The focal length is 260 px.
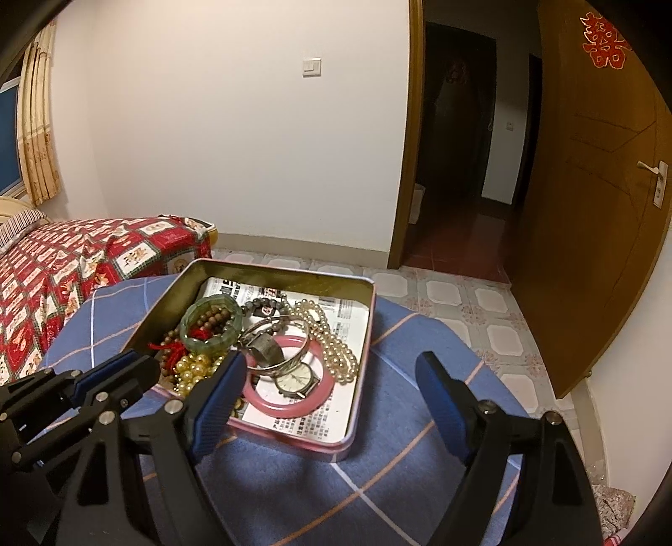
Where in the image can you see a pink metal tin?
(361,348)

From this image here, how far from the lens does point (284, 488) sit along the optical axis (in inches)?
5.24

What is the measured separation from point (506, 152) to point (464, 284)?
1.976 m

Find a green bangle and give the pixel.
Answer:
(212,321)

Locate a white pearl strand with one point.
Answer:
[336, 348]

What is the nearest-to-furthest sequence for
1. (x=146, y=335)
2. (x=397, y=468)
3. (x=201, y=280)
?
(x=397, y=468)
(x=146, y=335)
(x=201, y=280)

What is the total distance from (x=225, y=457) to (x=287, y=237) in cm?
135.7

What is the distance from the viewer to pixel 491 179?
225.1 cm

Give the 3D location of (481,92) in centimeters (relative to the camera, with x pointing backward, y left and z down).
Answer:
(-170.1, -156.9, -197.9)

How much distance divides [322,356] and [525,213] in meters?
1.600

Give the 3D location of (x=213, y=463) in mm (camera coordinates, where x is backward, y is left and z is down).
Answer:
(-142, 84, 129)

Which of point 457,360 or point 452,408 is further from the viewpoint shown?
point 457,360

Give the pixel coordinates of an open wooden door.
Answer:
(588, 210)

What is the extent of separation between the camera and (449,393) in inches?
3.09

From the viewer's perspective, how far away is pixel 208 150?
1.173 m

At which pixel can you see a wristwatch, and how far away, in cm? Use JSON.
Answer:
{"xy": [296, 379], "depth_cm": 19.2}

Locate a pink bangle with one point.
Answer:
(289, 405)

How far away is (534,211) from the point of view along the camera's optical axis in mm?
1051

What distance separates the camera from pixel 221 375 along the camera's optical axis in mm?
90

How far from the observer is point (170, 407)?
6.7 centimetres

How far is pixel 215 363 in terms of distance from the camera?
0.608 feet

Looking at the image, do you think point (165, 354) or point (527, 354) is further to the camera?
point (527, 354)

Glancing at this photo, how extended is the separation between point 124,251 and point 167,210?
1.365m
